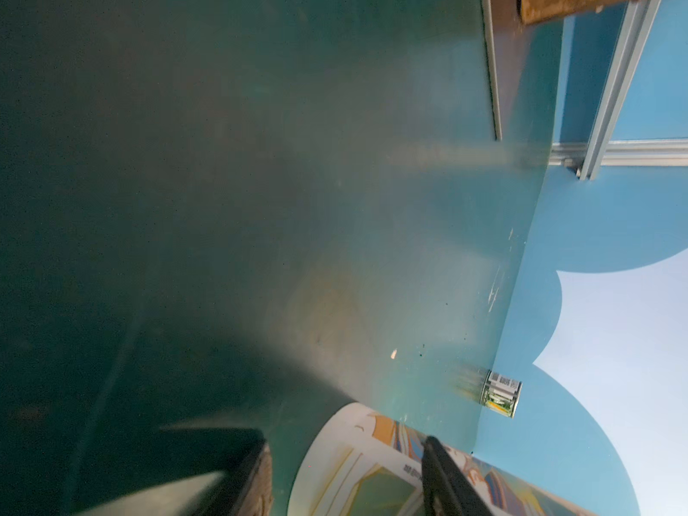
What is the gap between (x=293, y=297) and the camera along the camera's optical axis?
88 mm

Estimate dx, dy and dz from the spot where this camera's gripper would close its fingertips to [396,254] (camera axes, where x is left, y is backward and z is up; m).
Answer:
(-0.023, -0.041, 0.055)

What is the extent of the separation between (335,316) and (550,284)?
2.186 feet

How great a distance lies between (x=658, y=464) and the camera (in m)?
0.48

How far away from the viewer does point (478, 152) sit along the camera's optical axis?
0.665 ft

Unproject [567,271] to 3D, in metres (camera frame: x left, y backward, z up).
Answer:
(-0.467, -0.596, -0.028)

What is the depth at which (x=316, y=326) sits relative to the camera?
98mm

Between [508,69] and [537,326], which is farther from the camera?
[537,326]

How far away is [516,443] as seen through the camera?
57.8cm

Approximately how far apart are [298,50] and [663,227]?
0.78 m

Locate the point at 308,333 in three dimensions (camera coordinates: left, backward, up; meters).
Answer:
(0.012, -0.096, -0.024)

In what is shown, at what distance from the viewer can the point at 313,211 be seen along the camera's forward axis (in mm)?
87

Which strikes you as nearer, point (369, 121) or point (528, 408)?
point (369, 121)

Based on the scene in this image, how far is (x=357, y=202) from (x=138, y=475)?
9.0 cm

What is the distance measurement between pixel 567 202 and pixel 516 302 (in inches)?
8.98

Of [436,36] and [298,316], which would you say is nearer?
[298,316]

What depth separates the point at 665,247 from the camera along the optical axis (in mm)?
535

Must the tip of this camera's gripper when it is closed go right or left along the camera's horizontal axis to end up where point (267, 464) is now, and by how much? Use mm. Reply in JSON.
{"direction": "left", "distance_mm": 24}

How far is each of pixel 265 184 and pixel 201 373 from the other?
0.05 m

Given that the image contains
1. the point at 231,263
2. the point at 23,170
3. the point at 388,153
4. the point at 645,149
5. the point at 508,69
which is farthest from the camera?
the point at 645,149

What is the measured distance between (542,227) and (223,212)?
734mm

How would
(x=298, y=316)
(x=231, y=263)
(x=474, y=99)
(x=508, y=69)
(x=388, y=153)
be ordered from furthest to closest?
(x=508, y=69) → (x=474, y=99) → (x=388, y=153) → (x=298, y=316) → (x=231, y=263)

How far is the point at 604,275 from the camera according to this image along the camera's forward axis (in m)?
0.57

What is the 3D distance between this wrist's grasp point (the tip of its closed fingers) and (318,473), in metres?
0.02

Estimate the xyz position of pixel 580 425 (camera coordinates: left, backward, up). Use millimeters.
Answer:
(-457, -539, -302)

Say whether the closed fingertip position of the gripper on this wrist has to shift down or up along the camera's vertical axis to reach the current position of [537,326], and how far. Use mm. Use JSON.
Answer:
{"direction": "down", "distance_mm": 83}

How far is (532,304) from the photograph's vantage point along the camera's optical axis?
61.1 centimetres
